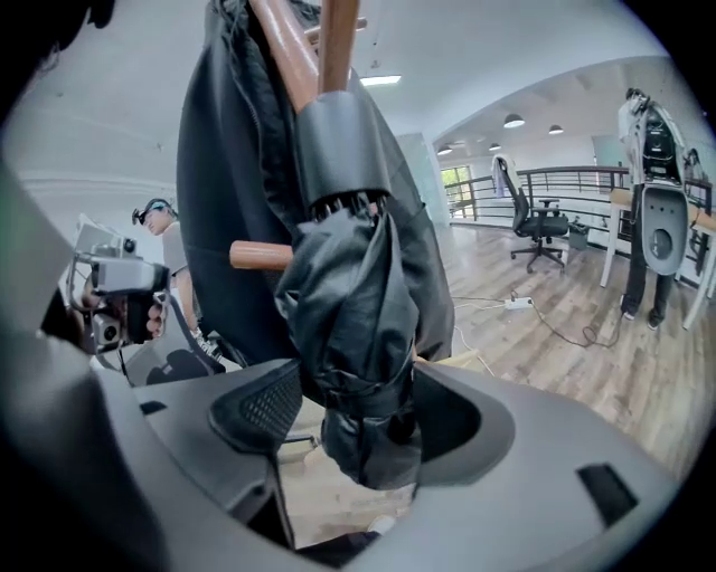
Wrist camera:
The peg near <263, 256> appears at a camera distance of 4.2 inches.
The spot at <276, 202> sits 5.0 inches from the camera.
The peg near <263, 256> and the folded black umbrella near <356, 301> are 2.9 inches apart.
The folded black umbrella near <356, 301> lies at roughly 3.2 inches from the camera.
The spot at <462, 275> sits 71.3 inches from the camera.
Between the spot at <213, 197> and the spot at <360, 285>, the greater distance from the camera belongs to the spot at <213, 197>.
In this image, the depth of the spot at <436, 308> is roughly 7.7 inches.
From the camera's viewpoint, the farther of the spot at <505, 187> and the spot at <433, 323> is the spot at <505, 187>.
